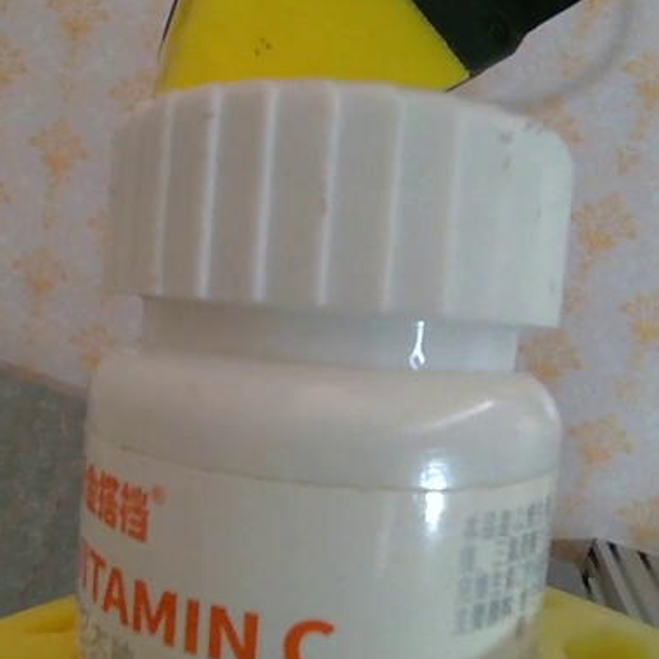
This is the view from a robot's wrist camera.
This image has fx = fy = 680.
grip width for the cap - 0.018m
the cap span - 0.044m
direct distance the bottle located at [322, 450]–the cap located at [291, 196] - 0.021m
